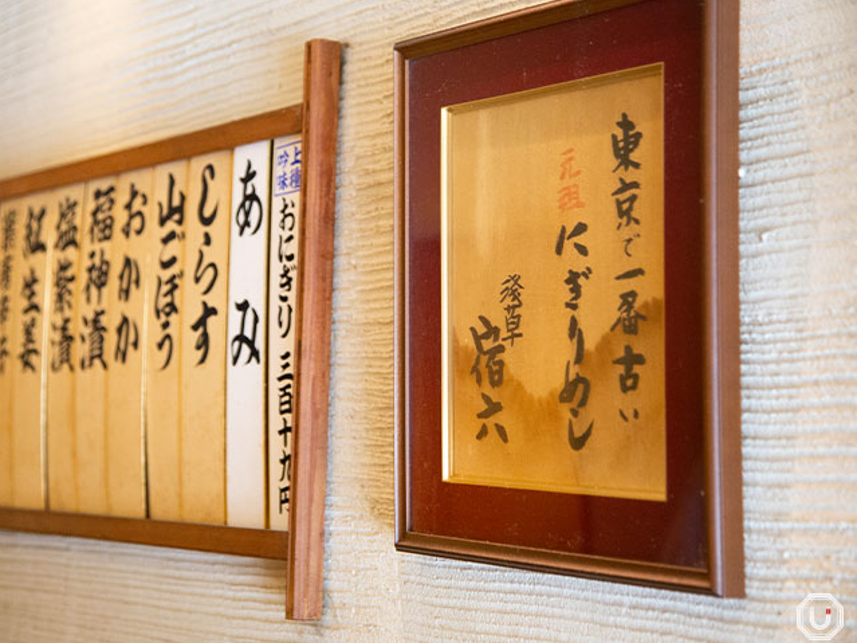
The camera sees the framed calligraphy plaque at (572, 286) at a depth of one hundred fifteen centimetres.
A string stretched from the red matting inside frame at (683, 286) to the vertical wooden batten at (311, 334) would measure thirty-six centimetres.
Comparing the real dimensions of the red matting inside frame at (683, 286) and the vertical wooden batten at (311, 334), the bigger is the vertical wooden batten.
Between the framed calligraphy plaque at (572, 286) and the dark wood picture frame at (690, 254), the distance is ten centimetres.
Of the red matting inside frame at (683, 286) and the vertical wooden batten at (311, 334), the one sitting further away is the vertical wooden batten.
